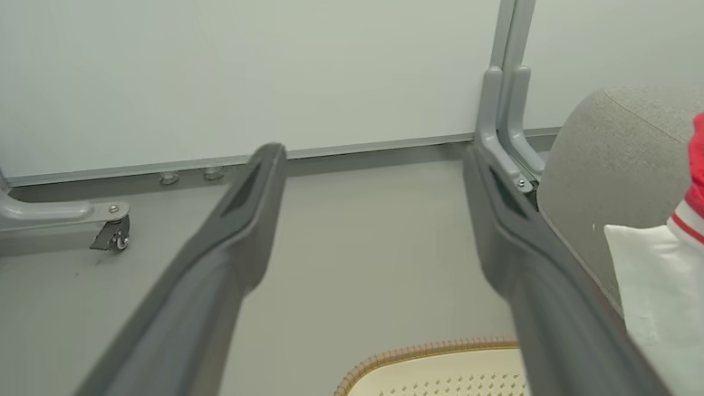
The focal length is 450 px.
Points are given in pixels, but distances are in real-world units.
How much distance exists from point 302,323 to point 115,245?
0.36 meters

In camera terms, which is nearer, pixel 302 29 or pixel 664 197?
pixel 664 197

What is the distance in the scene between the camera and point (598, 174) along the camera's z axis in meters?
0.57

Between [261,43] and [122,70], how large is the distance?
0.24 meters

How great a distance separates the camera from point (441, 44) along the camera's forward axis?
0.83 meters

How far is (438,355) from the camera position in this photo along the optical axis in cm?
48.2

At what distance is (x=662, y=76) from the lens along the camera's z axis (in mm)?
982

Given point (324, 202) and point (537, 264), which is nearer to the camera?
point (537, 264)

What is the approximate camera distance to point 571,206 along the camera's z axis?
62.8 cm

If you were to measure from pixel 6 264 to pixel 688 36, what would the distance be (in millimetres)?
1432

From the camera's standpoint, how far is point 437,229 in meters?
0.84

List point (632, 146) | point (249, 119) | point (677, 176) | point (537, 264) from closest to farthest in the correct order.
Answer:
point (537, 264), point (677, 176), point (632, 146), point (249, 119)

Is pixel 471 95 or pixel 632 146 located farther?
pixel 471 95

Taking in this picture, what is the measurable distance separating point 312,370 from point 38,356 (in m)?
0.38

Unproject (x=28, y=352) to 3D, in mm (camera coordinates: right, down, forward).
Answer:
(-451, 215, 650)

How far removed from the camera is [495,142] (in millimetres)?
933

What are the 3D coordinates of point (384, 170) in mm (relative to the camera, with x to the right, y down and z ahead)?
(74, -62, 985)

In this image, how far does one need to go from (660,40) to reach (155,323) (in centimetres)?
117.2

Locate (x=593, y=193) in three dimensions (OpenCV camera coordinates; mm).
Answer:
(319, -6, 579)

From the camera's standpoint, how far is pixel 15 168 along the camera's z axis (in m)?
0.81

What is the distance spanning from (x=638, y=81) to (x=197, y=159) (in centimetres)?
98.7

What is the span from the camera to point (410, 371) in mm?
488

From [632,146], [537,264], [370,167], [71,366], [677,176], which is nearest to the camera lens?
[537,264]
